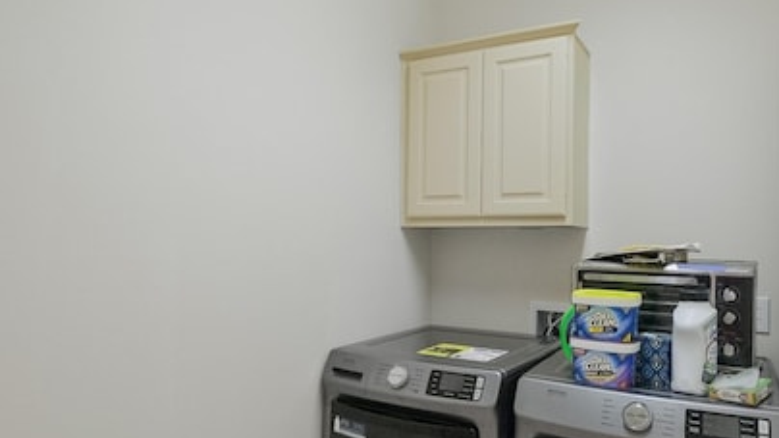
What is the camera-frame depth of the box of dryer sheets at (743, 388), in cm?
128.8
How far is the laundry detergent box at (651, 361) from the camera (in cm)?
143.4
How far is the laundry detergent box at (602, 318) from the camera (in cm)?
141.2
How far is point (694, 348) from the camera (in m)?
1.333
